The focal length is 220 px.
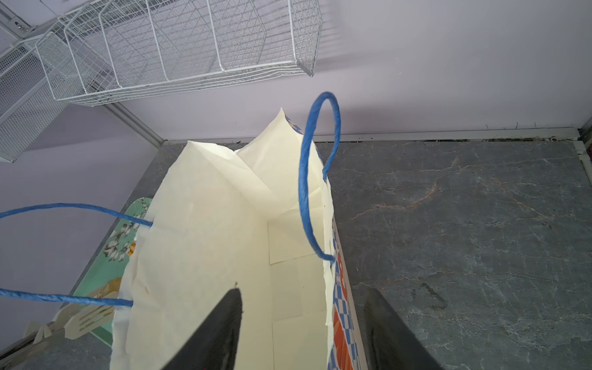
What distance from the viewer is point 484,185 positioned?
39.7cm

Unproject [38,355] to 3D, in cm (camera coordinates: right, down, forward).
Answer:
(-61.8, 38.3, 57.3)

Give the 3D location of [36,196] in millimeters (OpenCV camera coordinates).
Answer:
(-693, 28, 618)

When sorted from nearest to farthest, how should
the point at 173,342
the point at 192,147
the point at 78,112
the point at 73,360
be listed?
the point at 173,342 → the point at 192,147 → the point at 73,360 → the point at 78,112

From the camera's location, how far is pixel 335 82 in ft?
1.526

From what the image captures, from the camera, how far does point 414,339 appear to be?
6.9cm

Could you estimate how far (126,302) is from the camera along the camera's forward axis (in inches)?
8.20

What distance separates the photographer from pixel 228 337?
8.3 cm

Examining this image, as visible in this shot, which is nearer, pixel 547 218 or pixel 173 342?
pixel 173 342

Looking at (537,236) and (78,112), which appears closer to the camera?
(537,236)

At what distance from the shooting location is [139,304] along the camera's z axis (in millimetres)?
219

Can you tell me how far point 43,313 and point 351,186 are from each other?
0.893 metres

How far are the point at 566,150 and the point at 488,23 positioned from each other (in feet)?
0.861

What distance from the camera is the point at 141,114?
0.768 meters

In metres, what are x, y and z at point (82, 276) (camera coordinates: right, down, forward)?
(-0.600, 0.239, 0.655)

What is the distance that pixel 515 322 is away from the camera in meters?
0.308

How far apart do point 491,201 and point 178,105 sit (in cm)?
79.3

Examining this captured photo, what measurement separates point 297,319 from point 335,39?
0.475 metres

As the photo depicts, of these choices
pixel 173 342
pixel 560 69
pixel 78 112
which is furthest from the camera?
pixel 78 112

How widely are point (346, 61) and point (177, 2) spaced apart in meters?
0.335

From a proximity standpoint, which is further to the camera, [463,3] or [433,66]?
[433,66]

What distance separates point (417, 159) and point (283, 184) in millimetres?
302

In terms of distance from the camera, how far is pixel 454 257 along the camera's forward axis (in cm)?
36.5
